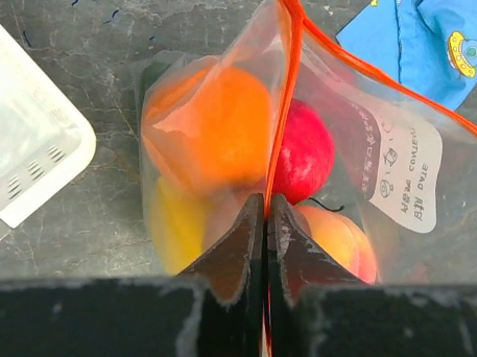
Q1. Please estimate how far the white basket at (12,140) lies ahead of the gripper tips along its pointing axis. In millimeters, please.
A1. Looks like 102 mm.

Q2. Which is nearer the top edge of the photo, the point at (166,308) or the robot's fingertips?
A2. The robot's fingertips are nearer the top of the photo than the point at (166,308).

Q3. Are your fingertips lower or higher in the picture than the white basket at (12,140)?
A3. The fingertips are lower in the picture.

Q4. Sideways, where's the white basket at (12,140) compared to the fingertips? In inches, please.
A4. Maybe 6.9 in left.

